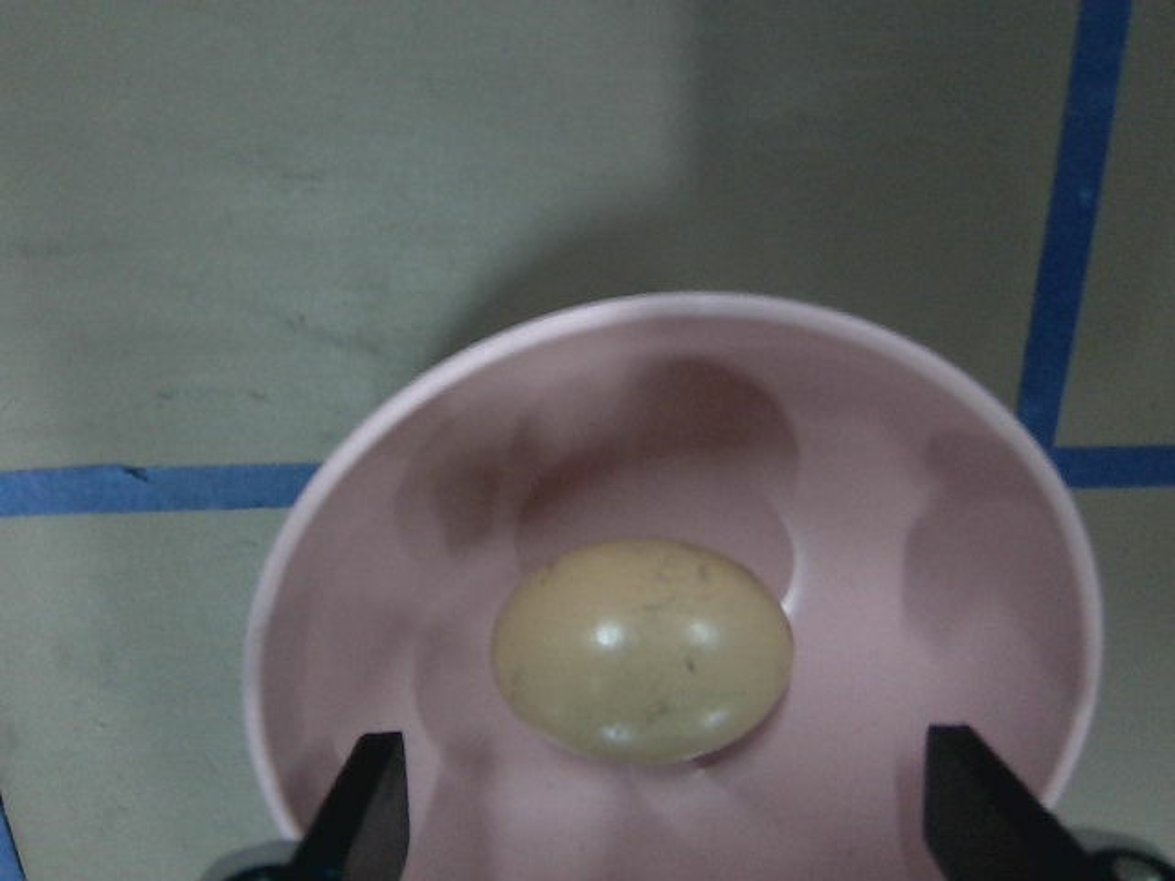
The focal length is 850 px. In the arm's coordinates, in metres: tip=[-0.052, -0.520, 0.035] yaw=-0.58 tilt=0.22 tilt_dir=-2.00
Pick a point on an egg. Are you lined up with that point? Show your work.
Egg: at (643, 650)
Spot straight below the gripper: (640, 640)
Gap right in the picture ≈ -0.004 m
Gap up in the picture ≈ 0.030 m
Picture right, in the arm's axes = (cos(yaw), sin(yaw)) = (cos(-0.58), sin(-0.58)) = (0.836, -0.548)
Picture up, in the arm's axes = (-sin(yaw), cos(yaw)) = (0.548, 0.836)
Move = gap right · picture right + gap up · picture up = -0.004 · (0.836, -0.548) + 0.030 · (0.548, 0.836) = (0.013, 0.027) m
New position = tip + move = (-0.052, -0.520) + (0.013, 0.027) = (-0.039, -0.493) m
Distance to move = √(0.013² + 0.027²) = 0.030 m
Lined up (within 0.02 m)? 0.030 ≥ 0.02, so no
